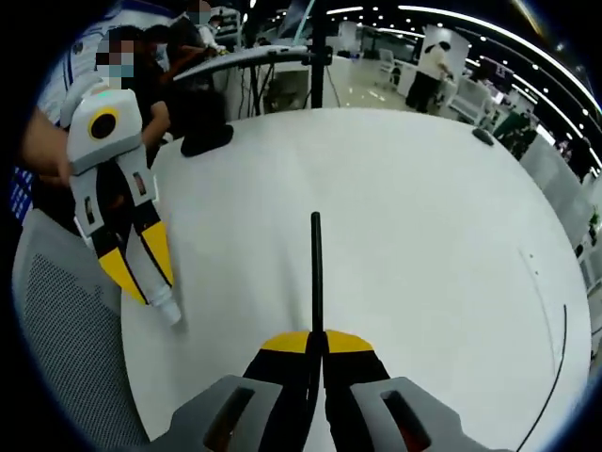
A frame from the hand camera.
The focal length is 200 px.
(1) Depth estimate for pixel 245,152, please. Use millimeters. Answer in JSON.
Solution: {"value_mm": 281}
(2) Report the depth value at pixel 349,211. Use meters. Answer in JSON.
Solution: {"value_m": 0.221}
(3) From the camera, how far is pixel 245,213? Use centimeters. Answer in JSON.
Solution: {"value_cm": 21.3}
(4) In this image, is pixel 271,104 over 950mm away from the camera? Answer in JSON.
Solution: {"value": true}
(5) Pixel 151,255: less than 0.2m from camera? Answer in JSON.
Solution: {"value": true}
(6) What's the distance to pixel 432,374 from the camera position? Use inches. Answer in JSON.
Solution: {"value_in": 4.8}
